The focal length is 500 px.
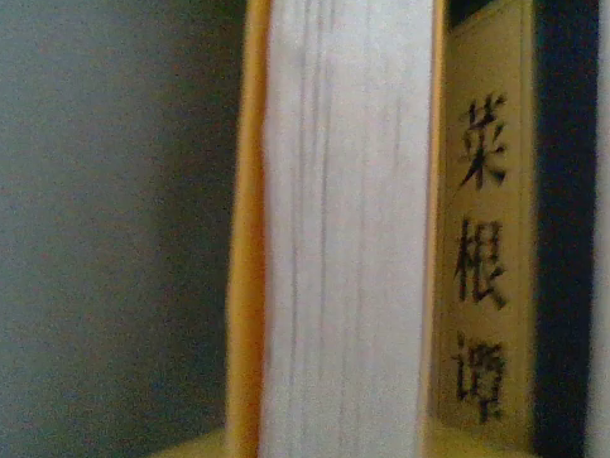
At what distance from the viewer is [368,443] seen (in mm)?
55

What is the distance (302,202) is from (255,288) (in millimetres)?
11

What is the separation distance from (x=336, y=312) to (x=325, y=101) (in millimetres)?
24

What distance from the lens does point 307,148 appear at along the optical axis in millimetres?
57

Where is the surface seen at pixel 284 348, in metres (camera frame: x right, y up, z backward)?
(-0.002, -0.014, -0.056)

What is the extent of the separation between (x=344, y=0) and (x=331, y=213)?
25 mm

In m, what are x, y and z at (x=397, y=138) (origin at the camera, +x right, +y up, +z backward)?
(0.011, 0.010, -0.057)

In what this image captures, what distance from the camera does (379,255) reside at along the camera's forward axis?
0.06 metres

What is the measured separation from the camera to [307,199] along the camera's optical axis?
0.06 metres

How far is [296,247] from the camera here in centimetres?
5.7

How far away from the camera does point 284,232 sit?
0.06 m

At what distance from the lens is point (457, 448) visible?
69 millimetres

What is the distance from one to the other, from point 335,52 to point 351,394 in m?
0.04

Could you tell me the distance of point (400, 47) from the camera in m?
0.06

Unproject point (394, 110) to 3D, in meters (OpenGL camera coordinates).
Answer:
(0.010, 0.014, -0.057)

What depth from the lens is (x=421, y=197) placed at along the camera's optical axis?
0.186 feet
